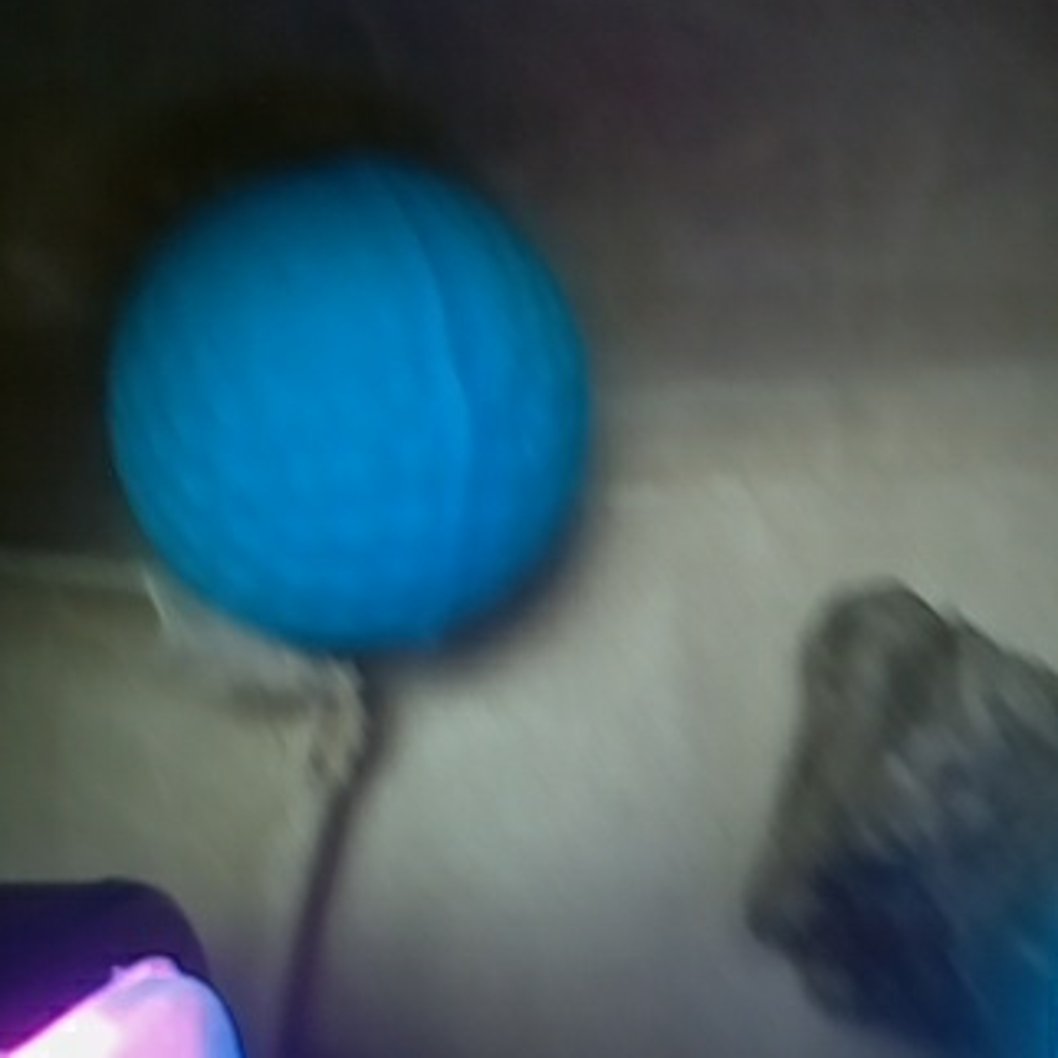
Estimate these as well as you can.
Question: Someone directly in front of the camera, looking back at it, wants to face the blue ball at [349, 405]. Should they turn right or left?
(A) right
(B) left
Answer: (A)

Question: If this photo were mirrored left to right, would the blue ball at [349, 405] end up on the right half?
(A) yes
(B) no
Answer: (A)

